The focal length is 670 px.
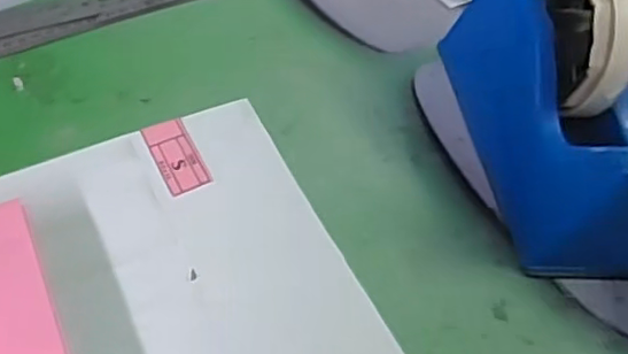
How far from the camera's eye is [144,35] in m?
0.422

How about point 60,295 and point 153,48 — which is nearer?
point 60,295

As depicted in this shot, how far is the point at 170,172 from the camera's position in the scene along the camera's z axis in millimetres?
369

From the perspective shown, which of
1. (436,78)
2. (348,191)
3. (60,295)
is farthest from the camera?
(436,78)

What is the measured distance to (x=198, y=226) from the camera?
14.09 inches

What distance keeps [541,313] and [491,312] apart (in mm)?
24

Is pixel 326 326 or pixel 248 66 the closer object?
pixel 326 326

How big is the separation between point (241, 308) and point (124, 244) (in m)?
0.069

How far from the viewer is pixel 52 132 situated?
14.80 inches

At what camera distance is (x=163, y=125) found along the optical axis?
38.3 centimetres

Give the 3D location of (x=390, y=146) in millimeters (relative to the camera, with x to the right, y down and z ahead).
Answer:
(41, -19, 415)

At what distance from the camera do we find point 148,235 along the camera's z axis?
0.349 metres

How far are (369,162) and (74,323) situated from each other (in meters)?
0.190

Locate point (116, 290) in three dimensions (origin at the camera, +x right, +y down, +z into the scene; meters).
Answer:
(-0.101, 0.058, 0.331)

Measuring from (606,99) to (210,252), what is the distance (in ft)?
0.678

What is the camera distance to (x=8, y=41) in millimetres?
401

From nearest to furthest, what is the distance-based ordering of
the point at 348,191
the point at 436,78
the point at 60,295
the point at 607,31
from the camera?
the point at 60,295
the point at 607,31
the point at 348,191
the point at 436,78

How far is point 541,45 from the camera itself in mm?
377

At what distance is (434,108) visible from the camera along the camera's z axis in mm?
435

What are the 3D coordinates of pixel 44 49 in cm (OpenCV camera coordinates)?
(-17.5, -8.2, 40.5)

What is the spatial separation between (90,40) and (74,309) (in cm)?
18.7

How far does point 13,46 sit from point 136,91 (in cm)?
9.2
